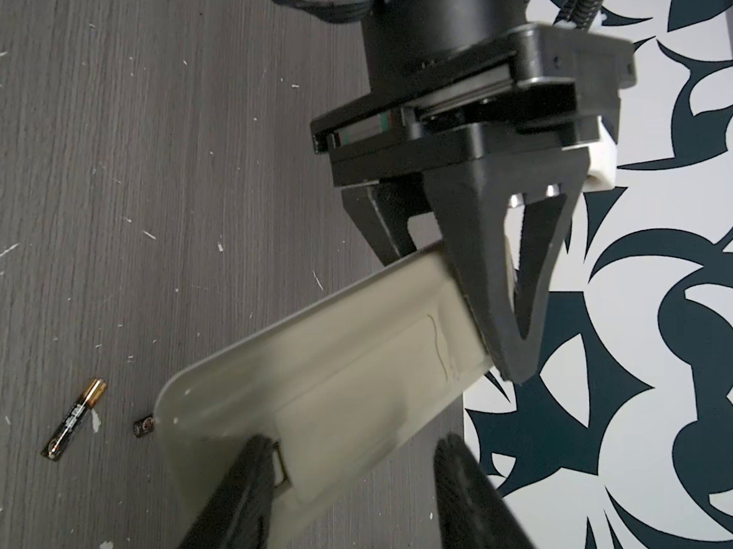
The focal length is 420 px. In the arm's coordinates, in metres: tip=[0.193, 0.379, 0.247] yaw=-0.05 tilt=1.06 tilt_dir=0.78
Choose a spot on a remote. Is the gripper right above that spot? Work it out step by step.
Remote: at (325, 387)
Spot straight below the gripper: (309, 444)
Error right in the picture ≈ 0.004 m
Error up in the picture ≈ 0.012 m
Picture right, in the arm's axes = (cos(yaw), sin(yaw)) = (cos(-0.05), sin(-0.05)) = (0.999, -0.050)
Picture up, in the arm's axes = (-sin(yaw), cos(yaw)) = (0.050, 0.999)
Move = error right · picture right + error up · picture up = 0.004 · (0.999, -0.050) + 0.012 · (0.050, 0.999) = (0.005, 0.012) m
Goal = tip + move = (0.193, 0.379) + (0.005, 0.012) = (0.198, 0.391) m
Distance to move = √(0.005² + 0.012²) = 0.013 m
Lined up (within 0.02 m)? 0.013 < 0.02, so yes
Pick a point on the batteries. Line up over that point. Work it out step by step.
Batteries: at (74, 420)
Spot straight below the gripper: (309, 444)
Error right in the picture ≈ 0.023 m, after correcting for the viewing angle (in raw pixels, the point is left of the landing spot)
Error up in the picture ≈ -0.025 m, after correcting for the viewing angle (in raw pixels, the point is above the landing spot)
Picture right, in the arm's axes = (cos(yaw), sin(yaw)) = (cos(-0.05), sin(-0.05)) = (0.999, -0.050)
Picture up, in the arm's axes = (-sin(yaw), cos(yaw)) = (0.050, 0.999)
Move = error right · picture right + error up · picture up = 0.023 · (0.999, -0.050) + (-0.025) · (0.050, 0.999) = (0.022, -0.026) m
Goal = tip + move = (0.193, 0.379) + (0.022, -0.026) = (0.215, 0.353) m
Distance to move = √(0.022² + (-0.026)²) = 0.034 m
Lined up before moving (within 0.02 m)? 0.034 ≥ 0.02, so no
